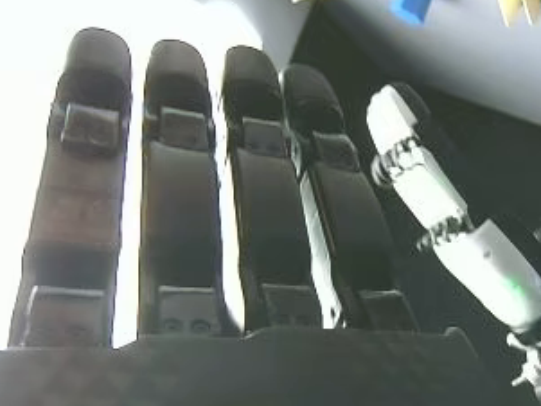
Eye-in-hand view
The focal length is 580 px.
Prompt: Compute the depth of pixel (103, 9) in camera coordinates. Use a full sentence.
Response: In camera coordinates, pixel (103, 9) has a depth of 566 mm.

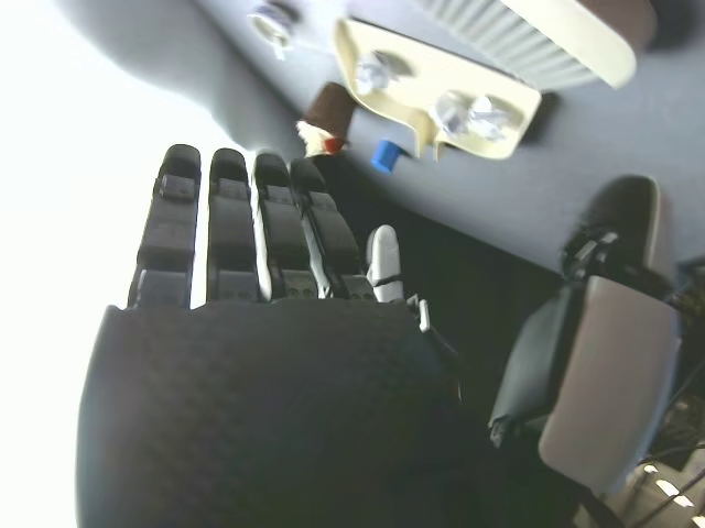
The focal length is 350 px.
Prompt: Compute the depth of pixel (185, 52) in camera coordinates. Use a full sentence.
Response: In camera coordinates, pixel (185, 52) has a depth of 410 mm.

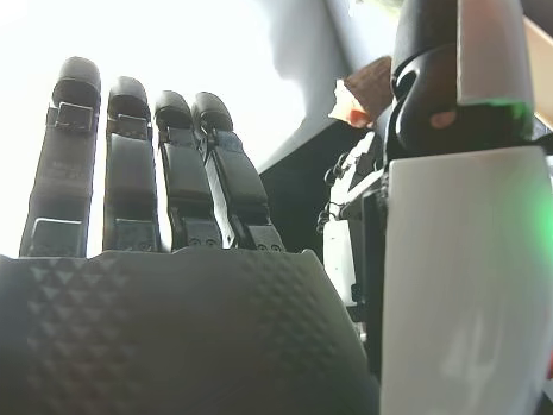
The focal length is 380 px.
Prompt: Compute the depth of pixel (250, 61) in camera coordinates. Use a full sentence.
Response: In camera coordinates, pixel (250, 61) has a depth of 519 mm.

